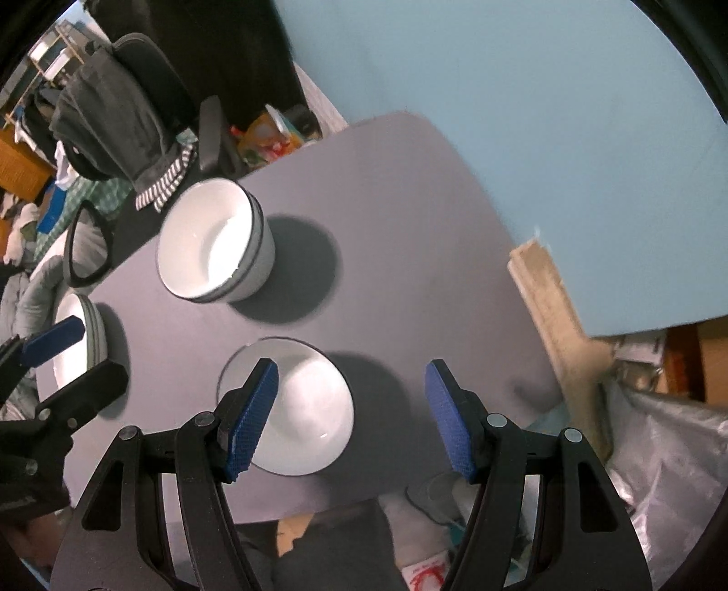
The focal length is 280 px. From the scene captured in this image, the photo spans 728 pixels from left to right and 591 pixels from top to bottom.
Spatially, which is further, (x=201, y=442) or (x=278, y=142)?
(x=278, y=142)

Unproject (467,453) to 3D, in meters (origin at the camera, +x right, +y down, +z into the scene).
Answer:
(0.033, 0.046, 0.067)

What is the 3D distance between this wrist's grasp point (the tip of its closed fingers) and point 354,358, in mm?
100

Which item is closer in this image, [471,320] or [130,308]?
[471,320]

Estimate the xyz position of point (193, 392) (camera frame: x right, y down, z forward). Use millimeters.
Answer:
(-164, 98, 240)

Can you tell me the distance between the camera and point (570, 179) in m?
0.13

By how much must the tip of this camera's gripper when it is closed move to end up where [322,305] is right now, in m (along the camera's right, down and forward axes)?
(-0.028, -0.028, 0.112)

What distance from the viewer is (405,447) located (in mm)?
207

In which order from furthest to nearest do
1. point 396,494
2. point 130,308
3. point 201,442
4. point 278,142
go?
point 278,142, point 130,308, point 396,494, point 201,442

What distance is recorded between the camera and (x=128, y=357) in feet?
0.85

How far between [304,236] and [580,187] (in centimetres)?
23.0

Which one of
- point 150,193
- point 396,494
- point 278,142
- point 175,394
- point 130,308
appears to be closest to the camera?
point 396,494

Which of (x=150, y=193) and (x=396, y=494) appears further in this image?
(x=150, y=193)

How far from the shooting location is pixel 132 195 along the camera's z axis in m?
0.60

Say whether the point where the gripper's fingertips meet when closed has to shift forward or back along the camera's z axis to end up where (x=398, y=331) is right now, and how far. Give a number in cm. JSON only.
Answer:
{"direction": "forward", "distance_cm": 9.9}

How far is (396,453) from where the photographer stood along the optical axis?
0.21 metres

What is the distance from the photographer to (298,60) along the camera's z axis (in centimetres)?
64.1

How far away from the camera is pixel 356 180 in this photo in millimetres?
260

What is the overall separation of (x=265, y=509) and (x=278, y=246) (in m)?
0.26

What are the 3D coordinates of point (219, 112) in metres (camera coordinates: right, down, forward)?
(-0.257, -0.351, 0.406)

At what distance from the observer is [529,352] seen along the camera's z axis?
20.7cm

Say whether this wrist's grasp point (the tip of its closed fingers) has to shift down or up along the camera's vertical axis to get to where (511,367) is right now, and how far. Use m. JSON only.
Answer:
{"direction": "down", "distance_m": 0.024}

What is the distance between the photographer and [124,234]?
57.2 centimetres

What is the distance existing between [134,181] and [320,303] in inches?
30.23

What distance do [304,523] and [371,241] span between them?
276mm

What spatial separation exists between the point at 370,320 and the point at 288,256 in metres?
0.10

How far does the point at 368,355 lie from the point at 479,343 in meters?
0.09
